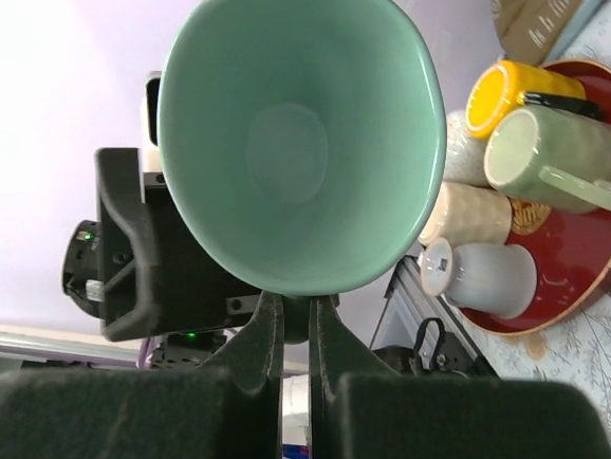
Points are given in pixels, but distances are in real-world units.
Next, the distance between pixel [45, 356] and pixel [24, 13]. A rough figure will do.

roughly 57 cm

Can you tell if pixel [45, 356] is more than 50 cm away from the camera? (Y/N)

Y

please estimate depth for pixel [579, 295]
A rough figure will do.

It's 38 cm away.

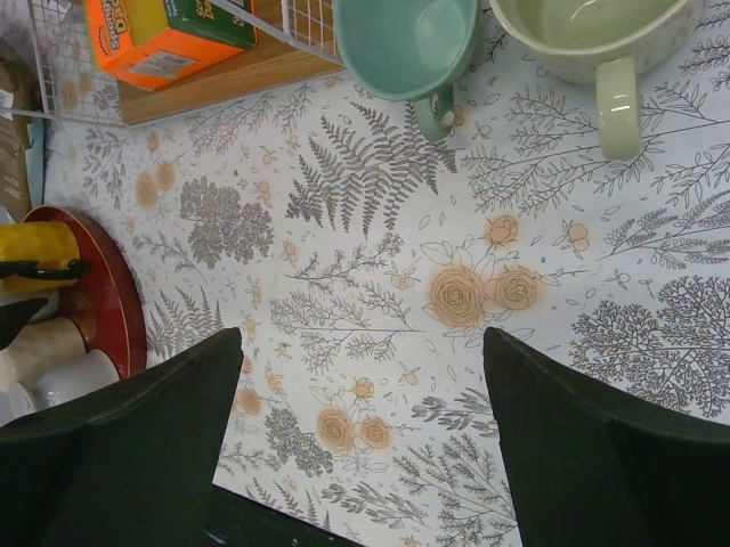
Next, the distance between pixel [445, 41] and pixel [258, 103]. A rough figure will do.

roughly 17 cm

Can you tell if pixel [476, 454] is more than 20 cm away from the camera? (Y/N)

Y

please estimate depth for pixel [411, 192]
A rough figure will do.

It's 32 cm away.

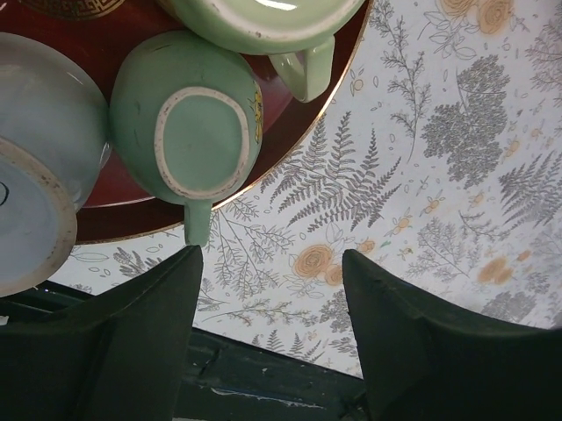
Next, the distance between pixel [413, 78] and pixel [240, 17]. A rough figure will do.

roughly 19 cm

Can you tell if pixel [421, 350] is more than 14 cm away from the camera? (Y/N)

N

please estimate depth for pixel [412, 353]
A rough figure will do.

It's 7 cm away.

